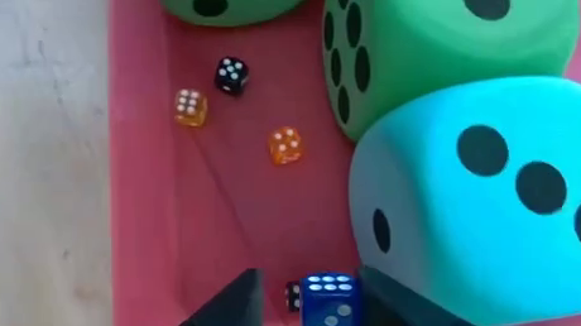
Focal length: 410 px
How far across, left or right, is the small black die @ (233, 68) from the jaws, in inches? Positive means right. -1.3
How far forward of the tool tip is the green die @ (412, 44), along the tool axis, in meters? 0.054
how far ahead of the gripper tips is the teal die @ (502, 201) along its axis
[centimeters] 2.5
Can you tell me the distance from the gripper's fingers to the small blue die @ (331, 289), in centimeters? 1.1
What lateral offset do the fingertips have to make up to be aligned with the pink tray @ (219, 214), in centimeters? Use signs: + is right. -3.9
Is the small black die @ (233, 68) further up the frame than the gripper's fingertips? yes
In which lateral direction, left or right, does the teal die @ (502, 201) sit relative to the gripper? right
